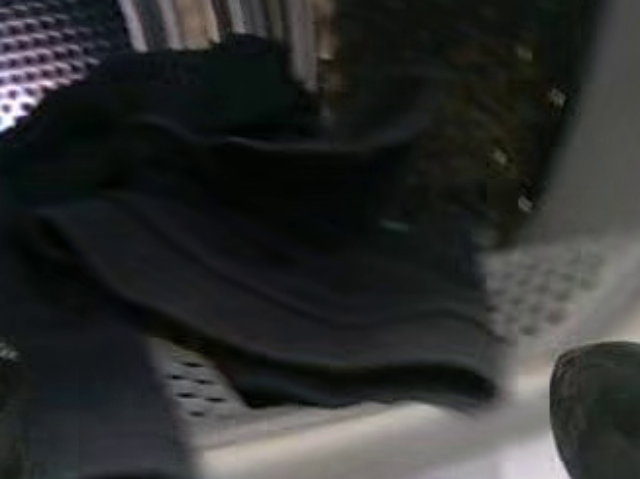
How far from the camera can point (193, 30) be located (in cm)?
71.6

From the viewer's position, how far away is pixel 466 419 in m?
0.195

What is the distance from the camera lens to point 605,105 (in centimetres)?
30.8

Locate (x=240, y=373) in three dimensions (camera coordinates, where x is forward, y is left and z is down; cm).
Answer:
(18.8, 1.9, 3.2)

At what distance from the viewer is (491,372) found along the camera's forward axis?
7.75 inches

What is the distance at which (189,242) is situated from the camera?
201 millimetres

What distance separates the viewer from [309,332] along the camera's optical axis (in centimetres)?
19.8

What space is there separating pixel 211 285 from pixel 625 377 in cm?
12.0

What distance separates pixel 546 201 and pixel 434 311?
15.6cm

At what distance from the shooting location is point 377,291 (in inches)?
8.51

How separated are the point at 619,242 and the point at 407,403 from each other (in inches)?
4.53

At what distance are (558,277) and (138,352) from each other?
0.139 metres

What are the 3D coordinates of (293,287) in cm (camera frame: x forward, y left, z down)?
(20.9, 0.7, 1.3)

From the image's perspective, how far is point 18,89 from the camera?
662mm

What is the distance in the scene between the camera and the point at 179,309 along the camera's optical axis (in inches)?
7.27

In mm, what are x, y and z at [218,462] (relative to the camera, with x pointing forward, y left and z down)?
(162, 21, 46)
